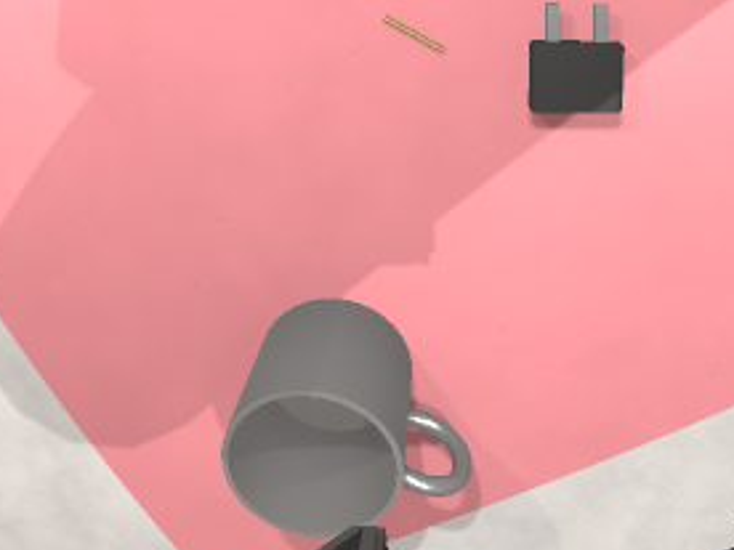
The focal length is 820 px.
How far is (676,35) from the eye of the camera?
35.0 centimetres

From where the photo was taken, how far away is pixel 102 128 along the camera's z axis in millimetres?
396

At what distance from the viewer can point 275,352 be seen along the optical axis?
15.08 inches

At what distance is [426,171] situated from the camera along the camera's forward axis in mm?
390

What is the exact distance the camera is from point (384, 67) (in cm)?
37.2

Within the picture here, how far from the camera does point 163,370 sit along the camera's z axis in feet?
1.477

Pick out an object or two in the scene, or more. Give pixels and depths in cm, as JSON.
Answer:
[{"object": "charger", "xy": [575, 67], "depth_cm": 34.8}, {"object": "mug", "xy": [323, 442], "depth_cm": 44.0}]

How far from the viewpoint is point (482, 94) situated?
0.372 m
